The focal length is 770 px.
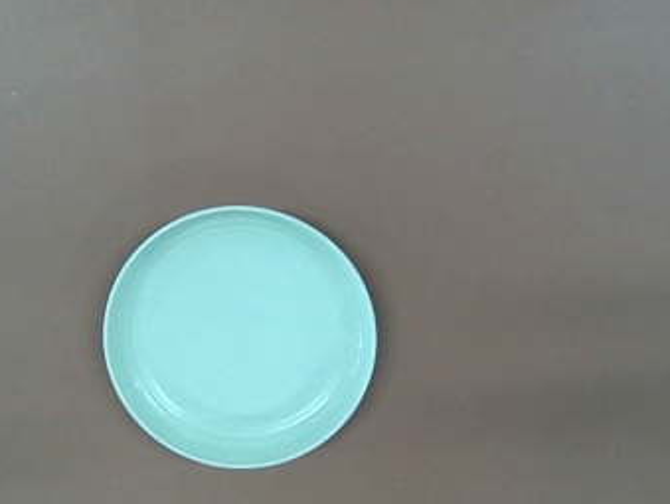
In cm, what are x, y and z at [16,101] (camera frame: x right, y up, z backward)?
(-22.8, 10.7, -54.4)

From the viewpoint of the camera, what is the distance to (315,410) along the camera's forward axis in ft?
1.881

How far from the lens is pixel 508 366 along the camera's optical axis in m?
0.585

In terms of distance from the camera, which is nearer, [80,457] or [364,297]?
[364,297]

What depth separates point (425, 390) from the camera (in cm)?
58.6

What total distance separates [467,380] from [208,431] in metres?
0.202

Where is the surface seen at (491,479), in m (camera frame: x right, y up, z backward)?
(0.123, -0.180, -0.598)

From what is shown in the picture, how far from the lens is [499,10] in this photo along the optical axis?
21.53 inches

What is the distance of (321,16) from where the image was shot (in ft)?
1.782

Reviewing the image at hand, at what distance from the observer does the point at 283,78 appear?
1.799 feet

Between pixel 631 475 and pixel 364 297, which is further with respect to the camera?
pixel 631 475

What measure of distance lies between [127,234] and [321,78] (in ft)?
0.592

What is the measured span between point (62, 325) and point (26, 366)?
45mm

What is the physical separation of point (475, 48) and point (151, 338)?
0.314m

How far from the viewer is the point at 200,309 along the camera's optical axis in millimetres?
567

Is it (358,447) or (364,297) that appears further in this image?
(358,447)

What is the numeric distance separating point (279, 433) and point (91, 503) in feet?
0.542

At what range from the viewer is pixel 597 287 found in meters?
0.578

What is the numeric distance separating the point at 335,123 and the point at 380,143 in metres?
0.036

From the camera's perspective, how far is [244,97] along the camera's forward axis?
0.550 m

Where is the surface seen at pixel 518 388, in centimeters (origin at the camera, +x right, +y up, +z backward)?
(14.1, -10.5, -58.8)
